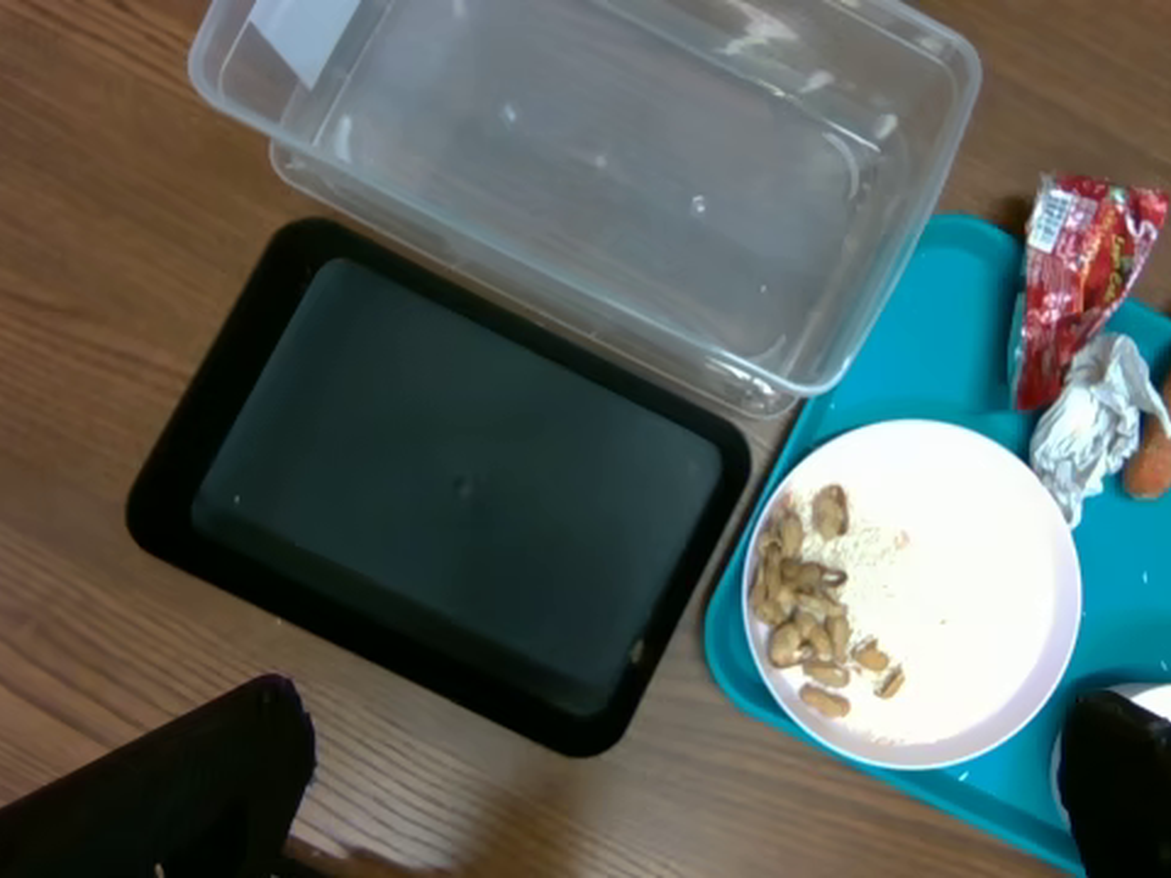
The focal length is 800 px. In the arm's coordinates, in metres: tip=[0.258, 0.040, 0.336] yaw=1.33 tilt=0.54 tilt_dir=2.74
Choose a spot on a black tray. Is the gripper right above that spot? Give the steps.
Black tray: pixel (433, 464)
Spot straight below the gripper: (623, 548)
Error right in the image ≈ -0.104 m
Error up in the image ≈ 0.046 m
Image right, in the arm's axes = (cos(yaw), sin(yaw)) = (cos(1.33), sin(1.33)) = (0.238, 0.971)
Image up, in the arm's axes = (-sin(yaw), cos(yaw)) = (-0.971, 0.238)
Move = error right * image right + error up * image up = -0.104 * (0.238, 0.971) + 0.046 * (-0.971, 0.238) = (-0.069, -0.090) m
Goal = tip + move = (0.258, 0.040) + (-0.069, -0.090) = (0.189, -0.050) m
Length of the move = sqrt((-0.069)^2 + (-0.090)^2) = 0.113 m
Lined up (within 0.02 m)? 0.113 >= 0.02, so no
